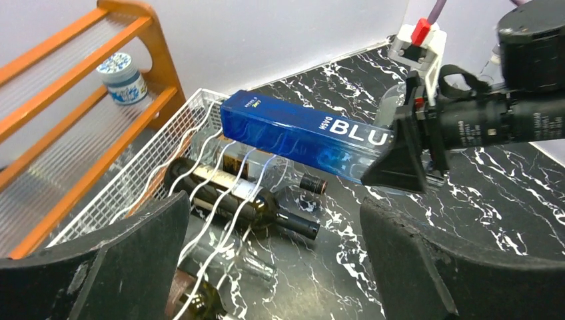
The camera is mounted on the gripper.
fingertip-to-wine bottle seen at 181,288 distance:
32.2 centimeters
